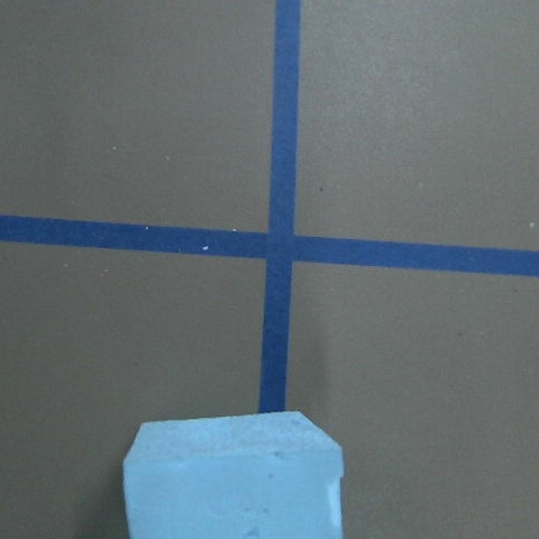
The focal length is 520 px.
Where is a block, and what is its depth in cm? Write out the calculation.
Position in the image: (257, 476)
Endpoints: (125, 475), (341, 475)
Size in pixels = 341 - 125 = 216 px
Physical size ≈ 5.4 cm
Depth = focal length · physical size / size in pixels = 520 · 5.4 / 216 = 13.0 cm
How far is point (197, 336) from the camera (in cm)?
19.5
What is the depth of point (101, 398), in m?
0.19
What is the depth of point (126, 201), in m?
0.20
